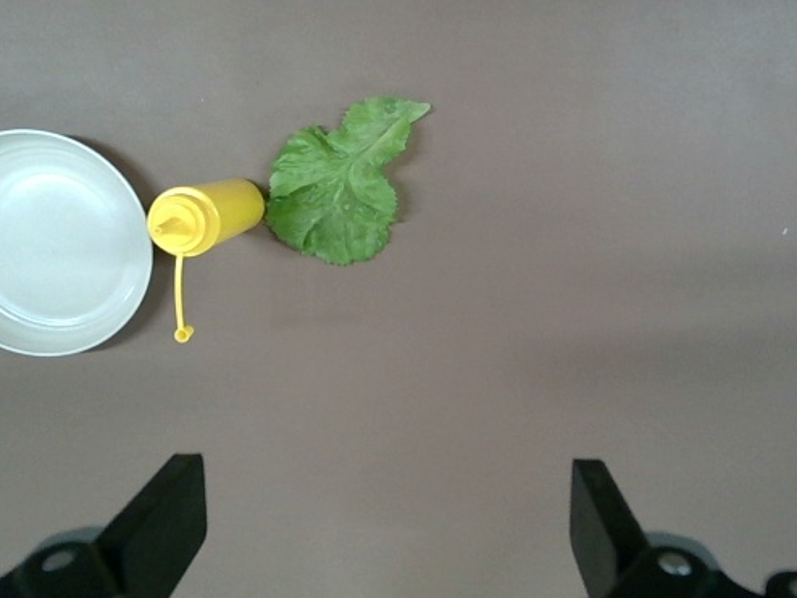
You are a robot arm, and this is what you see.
Should the end effector go left or right so it's aligned with the yellow squeeze bottle?
a: right b: left
b
Looking down the gripper's axis, how far ahead of the tips is the yellow squeeze bottle?
a: 0.260 m b: 0.124 m c: 0.059 m d: 0.549 m
a
Report the distance the green lettuce leaf lies ahead of the fingertips along the gripper's heading.
a: 0.382 m b: 0.838 m
a
is the green lettuce leaf more right than the gripper fingers
a: Yes b: No
b
Check the wrist cam and decide if the hand goes up or down to aim at the green lettuce leaf.
a: up b: down
a
